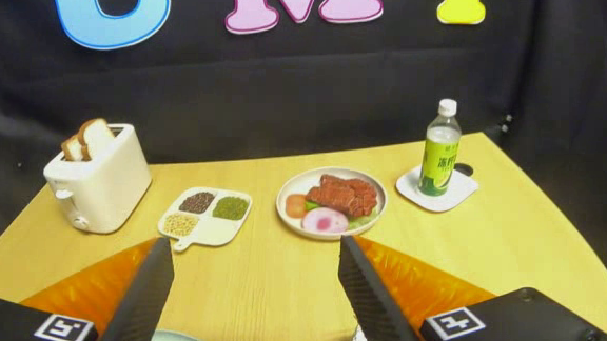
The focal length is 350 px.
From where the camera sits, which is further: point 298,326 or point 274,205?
point 274,205

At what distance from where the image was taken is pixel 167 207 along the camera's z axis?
681 mm

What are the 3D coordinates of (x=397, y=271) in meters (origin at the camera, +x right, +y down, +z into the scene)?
(0.036, 0.045, 0.124)

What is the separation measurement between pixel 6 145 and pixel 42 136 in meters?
0.166

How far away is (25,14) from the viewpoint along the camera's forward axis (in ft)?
1.802

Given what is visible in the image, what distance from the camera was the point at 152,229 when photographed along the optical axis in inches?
24.35

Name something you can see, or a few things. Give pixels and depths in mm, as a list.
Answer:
- tabletop (270, 305): 468 mm
- toaster (98, 179): 543 mm

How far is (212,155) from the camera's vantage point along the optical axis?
0.855 metres

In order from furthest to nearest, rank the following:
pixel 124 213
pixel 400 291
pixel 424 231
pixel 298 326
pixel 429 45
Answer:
pixel 429 45 > pixel 124 213 > pixel 424 231 > pixel 298 326 > pixel 400 291

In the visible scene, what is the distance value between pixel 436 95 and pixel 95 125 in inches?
31.62

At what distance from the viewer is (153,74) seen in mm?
700

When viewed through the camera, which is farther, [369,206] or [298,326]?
[369,206]

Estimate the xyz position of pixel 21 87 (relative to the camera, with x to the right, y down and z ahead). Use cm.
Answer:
(-75.3, -21.8, 67.6)

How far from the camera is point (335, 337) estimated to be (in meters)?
0.413

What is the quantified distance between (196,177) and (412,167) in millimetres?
497

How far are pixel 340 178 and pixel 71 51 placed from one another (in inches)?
27.93

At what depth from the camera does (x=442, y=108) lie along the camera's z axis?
53.1 centimetres

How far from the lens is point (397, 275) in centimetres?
12.1
